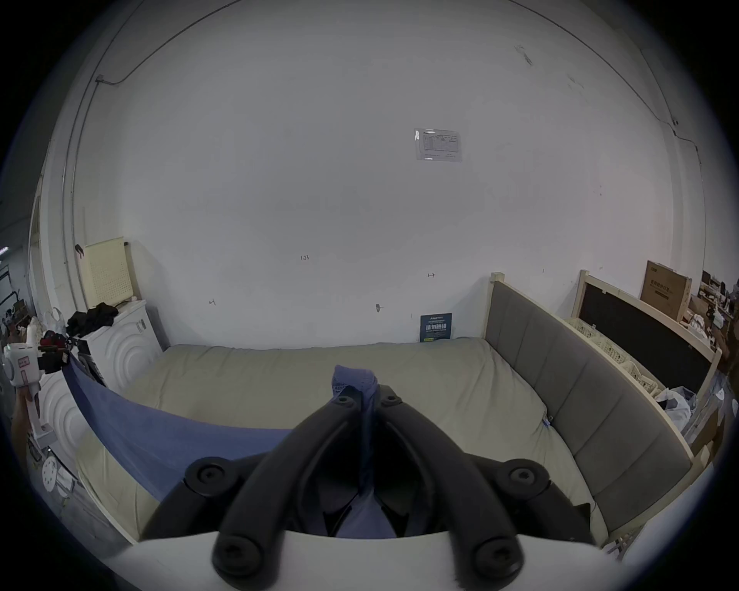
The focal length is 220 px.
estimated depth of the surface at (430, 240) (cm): 101.4
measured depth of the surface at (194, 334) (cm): 118.2
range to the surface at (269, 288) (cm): 108.3
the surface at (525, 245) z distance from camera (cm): 100.2
